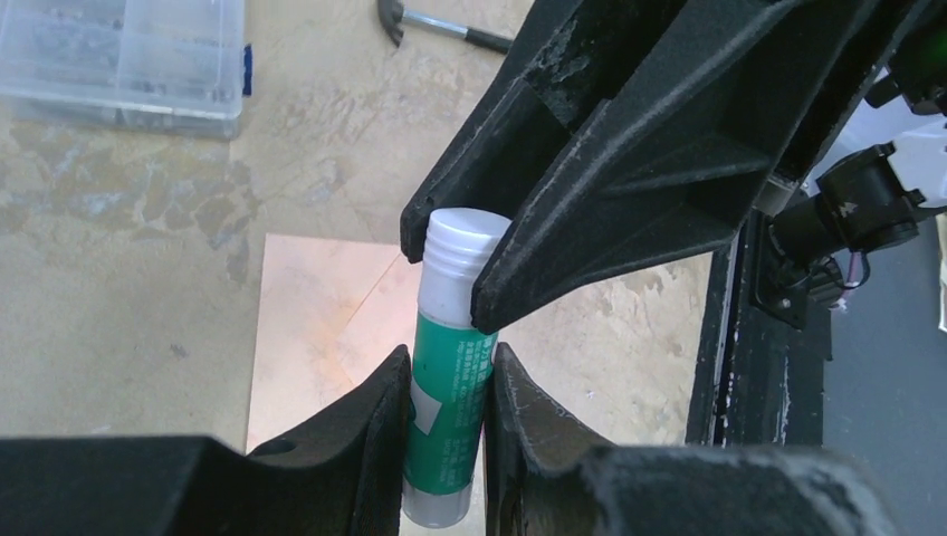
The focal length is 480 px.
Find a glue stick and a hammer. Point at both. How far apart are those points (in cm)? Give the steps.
Glue stick: at (451, 369), depth ~ 11.1 cm
Hammer: at (488, 41), depth ~ 47.4 cm
Difference in the image plane ~ 25.1 cm
Depth difference = 47.4 - 11.1 = 36.3 cm
Distance = sqrt(difference in the image plane**2 + depth difference**2) = sqrt(25.1**2 + 36.3**2) = 44.1 cm
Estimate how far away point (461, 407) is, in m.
0.114
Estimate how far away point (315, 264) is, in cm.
33.4
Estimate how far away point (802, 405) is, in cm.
46.1
